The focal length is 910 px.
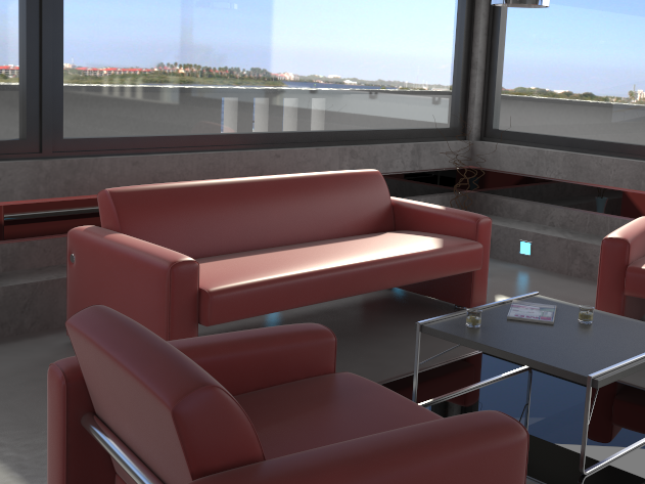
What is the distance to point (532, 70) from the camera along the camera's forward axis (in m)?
8.11

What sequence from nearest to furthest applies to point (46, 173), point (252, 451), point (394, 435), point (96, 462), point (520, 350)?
1. point (252, 451)
2. point (394, 435)
3. point (96, 462)
4. point (520, 350)
5. point (46, 173)

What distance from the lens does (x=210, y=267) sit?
4.96 meters

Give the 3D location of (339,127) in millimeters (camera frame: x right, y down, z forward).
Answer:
(144, -946, 7447)

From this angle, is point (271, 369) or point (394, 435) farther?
point (271, 369)

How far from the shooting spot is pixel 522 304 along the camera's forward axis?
477 centimetres

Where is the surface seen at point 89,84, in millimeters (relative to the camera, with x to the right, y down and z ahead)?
(-1503, -1017, 5846)

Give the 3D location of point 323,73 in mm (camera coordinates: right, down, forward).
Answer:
(8, -1354, 7218)

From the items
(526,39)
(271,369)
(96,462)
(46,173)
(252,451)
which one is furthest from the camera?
(526,39)

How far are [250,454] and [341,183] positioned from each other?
407cm

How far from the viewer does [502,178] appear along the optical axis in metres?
8.25

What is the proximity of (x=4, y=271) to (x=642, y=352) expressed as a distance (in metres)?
3.67

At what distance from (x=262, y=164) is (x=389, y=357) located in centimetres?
216

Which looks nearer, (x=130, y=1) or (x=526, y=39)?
(x=130, y=1)

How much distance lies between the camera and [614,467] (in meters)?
3.90

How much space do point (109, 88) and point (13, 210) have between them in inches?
40.8

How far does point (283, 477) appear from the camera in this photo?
7.22 ft

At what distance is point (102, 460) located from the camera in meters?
2.97

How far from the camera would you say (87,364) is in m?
2.76

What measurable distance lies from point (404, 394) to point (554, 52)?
4.41 metres

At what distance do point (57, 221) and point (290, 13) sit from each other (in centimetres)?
244

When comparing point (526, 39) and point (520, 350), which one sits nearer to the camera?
point (520, 350)

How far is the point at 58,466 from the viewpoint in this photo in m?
2.93
